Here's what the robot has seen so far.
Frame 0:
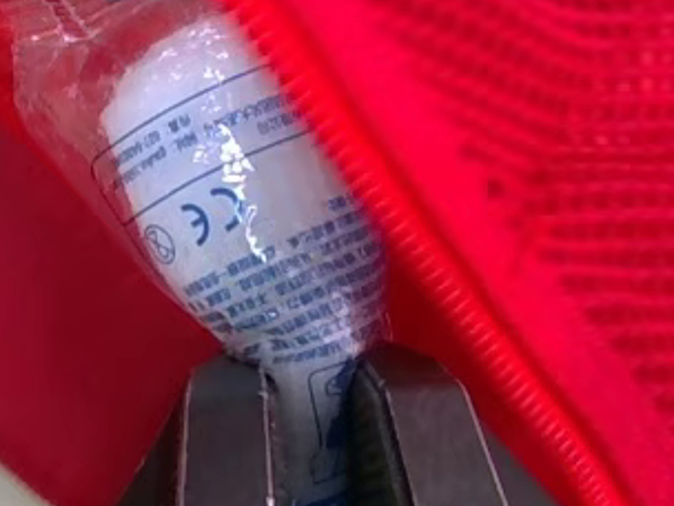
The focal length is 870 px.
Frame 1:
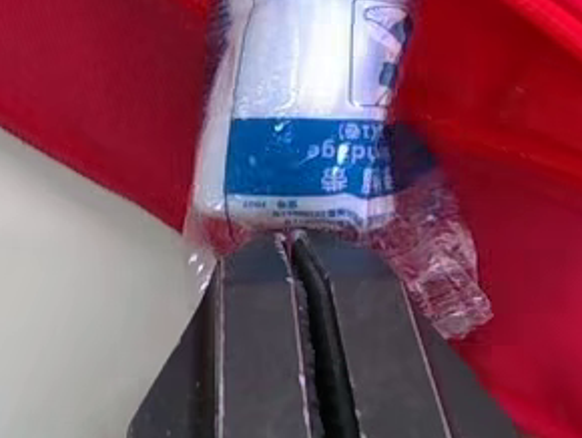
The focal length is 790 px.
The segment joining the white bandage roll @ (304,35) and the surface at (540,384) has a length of 6 cm.
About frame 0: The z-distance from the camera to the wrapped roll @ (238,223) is 8 cm.
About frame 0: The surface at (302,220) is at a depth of 8 cm.
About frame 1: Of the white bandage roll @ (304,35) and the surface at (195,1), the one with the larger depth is the surface at (195,1).
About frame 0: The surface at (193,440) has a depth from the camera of 7 cm.
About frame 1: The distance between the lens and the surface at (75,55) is 13 cm.
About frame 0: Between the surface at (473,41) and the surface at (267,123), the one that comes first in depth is the surface at (267,123).
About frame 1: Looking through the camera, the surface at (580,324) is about 11 cm away.
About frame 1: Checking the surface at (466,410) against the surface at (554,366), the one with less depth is the surface at (466,410).
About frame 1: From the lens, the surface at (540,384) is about 11 cm away.
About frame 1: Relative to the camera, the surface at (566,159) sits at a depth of 11 cm.
